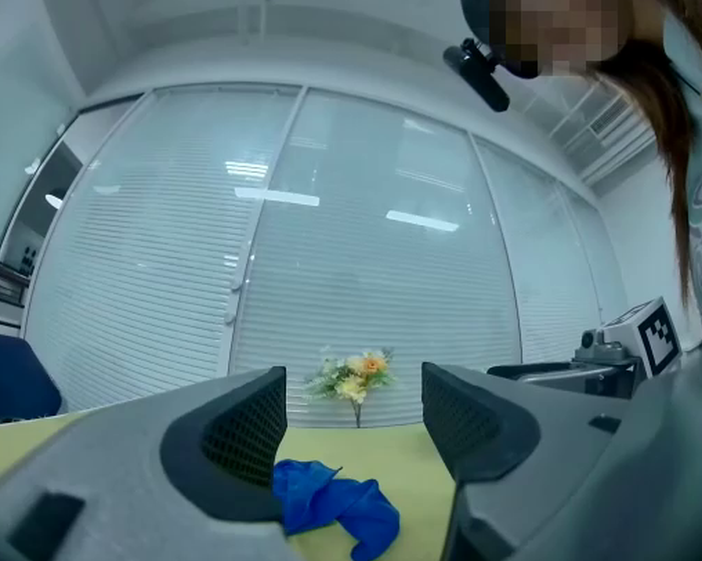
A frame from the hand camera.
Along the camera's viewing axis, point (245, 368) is fifty-two centimetres out.
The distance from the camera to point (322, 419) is fifty-two centimetres.
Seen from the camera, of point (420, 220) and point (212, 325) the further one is point (420, 220).
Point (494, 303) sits seventy-three centimetres from the camera.
